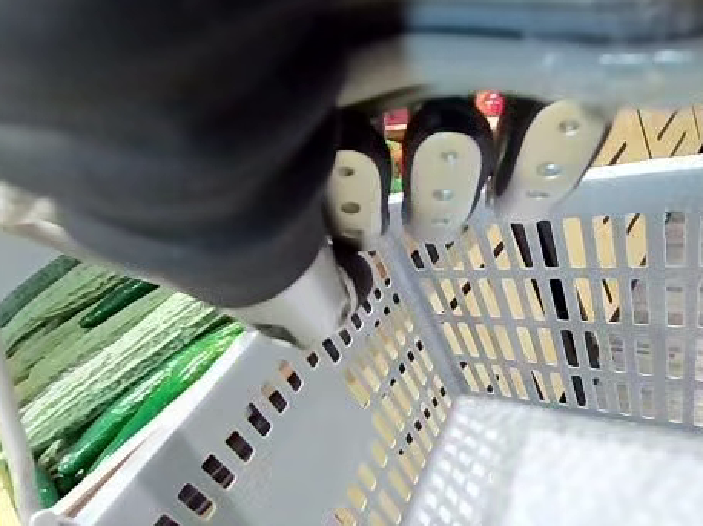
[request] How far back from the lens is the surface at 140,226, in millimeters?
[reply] About 69mm.
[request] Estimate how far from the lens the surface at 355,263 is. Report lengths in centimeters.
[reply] About 11.7cm.
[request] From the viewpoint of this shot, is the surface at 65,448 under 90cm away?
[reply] Yes.
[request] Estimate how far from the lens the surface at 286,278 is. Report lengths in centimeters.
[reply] About 8.6cm.
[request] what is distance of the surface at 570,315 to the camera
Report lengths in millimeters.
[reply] About 278mm.
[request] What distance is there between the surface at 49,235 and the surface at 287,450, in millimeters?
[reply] About 184mm.
